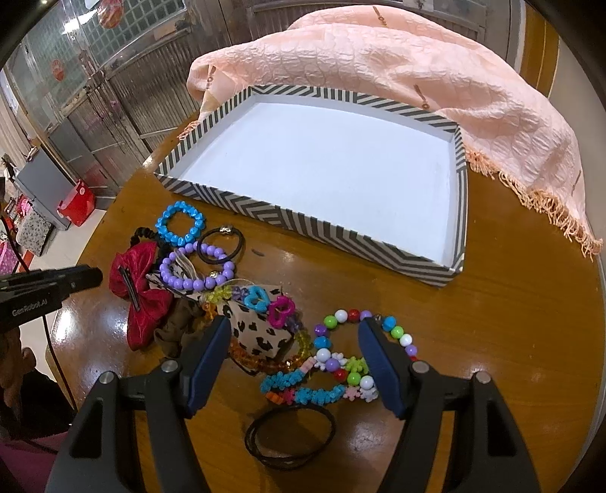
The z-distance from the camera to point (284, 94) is 12in.
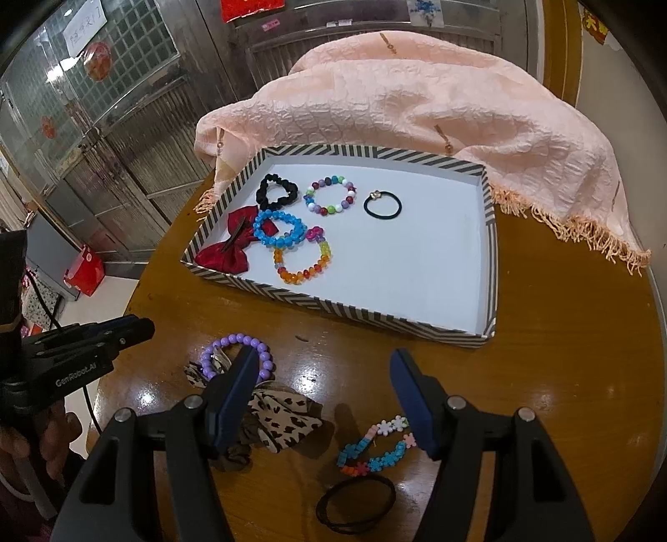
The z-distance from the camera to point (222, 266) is 11in.
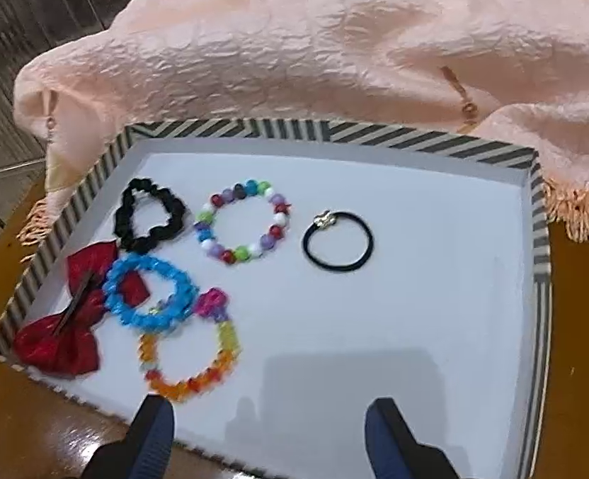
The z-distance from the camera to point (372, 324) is 9in.
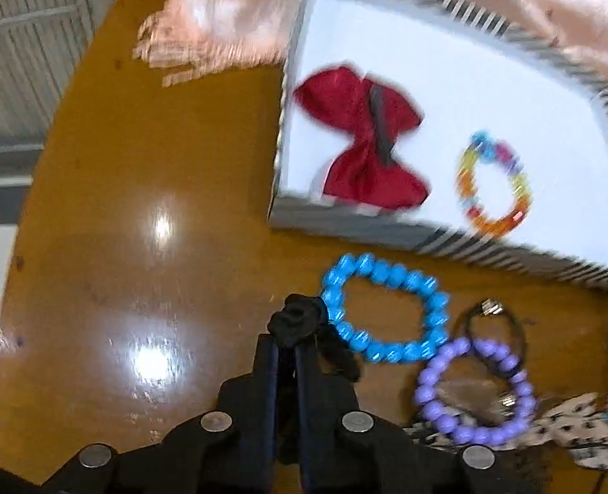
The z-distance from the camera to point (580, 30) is 12in.
